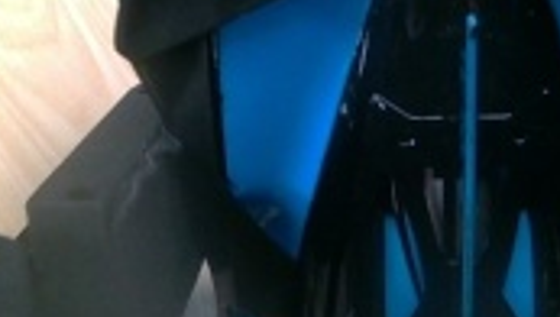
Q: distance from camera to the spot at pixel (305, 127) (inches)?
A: Looks like 3.0 in.
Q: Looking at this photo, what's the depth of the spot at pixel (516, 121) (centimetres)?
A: 7.5 cm or so.
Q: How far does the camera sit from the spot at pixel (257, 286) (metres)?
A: Somewhere near 0.083 m.
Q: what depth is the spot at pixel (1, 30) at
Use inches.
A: Roughly 14.6 in.
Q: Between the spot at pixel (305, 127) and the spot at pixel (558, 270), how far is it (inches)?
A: Approximately 1.3 in.
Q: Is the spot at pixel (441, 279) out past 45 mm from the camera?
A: Yes.
